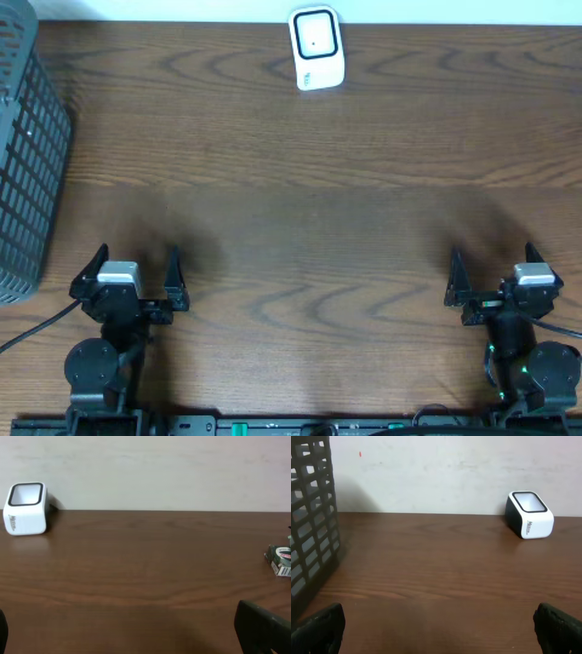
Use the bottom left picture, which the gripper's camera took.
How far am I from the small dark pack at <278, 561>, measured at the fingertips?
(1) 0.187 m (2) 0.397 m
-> 2
